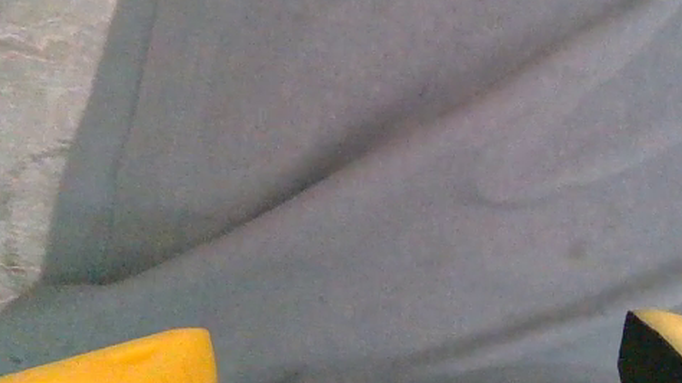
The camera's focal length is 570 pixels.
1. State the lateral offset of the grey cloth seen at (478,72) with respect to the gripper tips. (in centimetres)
Right by 2.5cm
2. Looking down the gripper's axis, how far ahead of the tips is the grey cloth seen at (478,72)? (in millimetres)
151mm
